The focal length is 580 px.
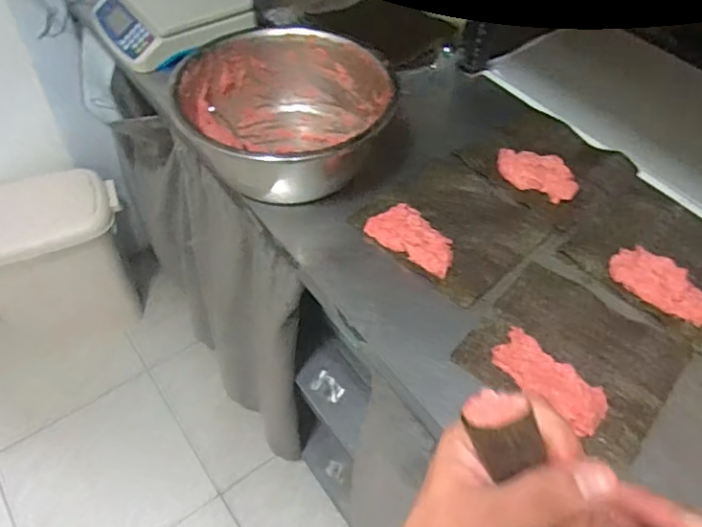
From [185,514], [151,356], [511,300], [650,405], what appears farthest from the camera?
[151,356]

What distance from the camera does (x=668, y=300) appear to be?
2.189 ft

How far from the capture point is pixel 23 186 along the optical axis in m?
1.288

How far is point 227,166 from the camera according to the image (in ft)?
2.470

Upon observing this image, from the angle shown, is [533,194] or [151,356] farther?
[151,356]

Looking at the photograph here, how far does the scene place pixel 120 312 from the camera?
1.538 metres

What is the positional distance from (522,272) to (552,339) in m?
0.094

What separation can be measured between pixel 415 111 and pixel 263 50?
0.260 metres

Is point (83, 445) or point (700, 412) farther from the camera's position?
point (83, 445)

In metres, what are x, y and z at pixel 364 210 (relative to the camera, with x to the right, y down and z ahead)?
(0.018, -0.071, 0.766)

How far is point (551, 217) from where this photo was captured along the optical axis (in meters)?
0.762

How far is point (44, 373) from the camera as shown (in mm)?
1473

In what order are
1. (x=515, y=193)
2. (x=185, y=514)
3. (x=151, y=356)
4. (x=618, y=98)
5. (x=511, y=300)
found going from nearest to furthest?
1. (x=511, y=300)
2. (x=515, y=193)
3. (x=618, y=98)
4. (x=185, y=514)
5. (x=151, y=356)

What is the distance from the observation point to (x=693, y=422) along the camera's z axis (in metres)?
0.585

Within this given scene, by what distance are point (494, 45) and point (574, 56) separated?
0.142 metres

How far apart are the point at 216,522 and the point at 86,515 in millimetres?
292

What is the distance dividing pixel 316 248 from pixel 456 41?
0.462 metres

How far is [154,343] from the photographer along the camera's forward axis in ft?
5.050

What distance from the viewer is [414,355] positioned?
0.629 metres

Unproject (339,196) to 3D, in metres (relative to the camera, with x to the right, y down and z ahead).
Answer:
(-0.015, -0.090, 0.775)

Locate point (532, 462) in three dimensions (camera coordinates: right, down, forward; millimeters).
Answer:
(83, 91, 263)

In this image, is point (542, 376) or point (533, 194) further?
point (533, 194)

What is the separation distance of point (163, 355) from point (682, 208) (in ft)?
4.096
